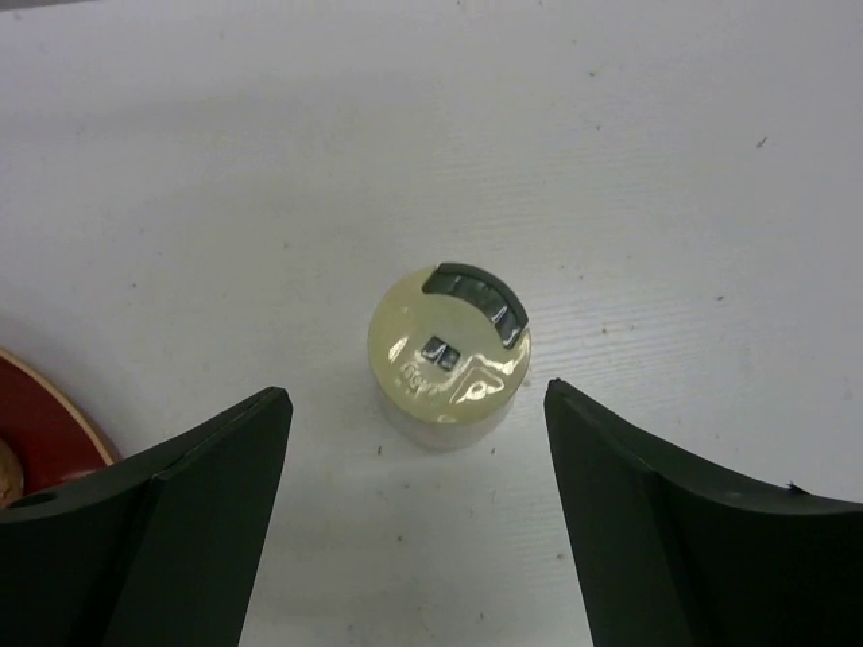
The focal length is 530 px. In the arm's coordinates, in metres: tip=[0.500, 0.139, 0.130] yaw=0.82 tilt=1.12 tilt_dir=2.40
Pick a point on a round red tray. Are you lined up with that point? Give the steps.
Round red tray: pixel (51, 437)
Going straight down, the gripper lands at: (416, 396)
Offset right in the picture: about -0.177 m
Offset up in the picture: about -0.005 m
Picture right, in the arm's axes = (cos(yaw), sin(yaw)) = (cos(0.82), sin(0.82)) = (0.682, 0.731)
Picture up, in the arm's axes = (-sin(yaw), cos(yaw)) = (-0.731, 0.682)
Move = offset right * picture right + offset up * picture up = -0.177 * (0.682, 0.731) + (-0.005) * (-0.731, 0.682) = (-0.117, -0.133) m
Goal = tip + move = (0.500, 0.139) + (-0.117, -0.133) = (0.383, 0.006) m
Distance to move = sqrt((-0.117)^2 + (-0.133)^2) = 0.177 m
Lined up (within 0.02 m)? 0.177 >= 0.02, so no
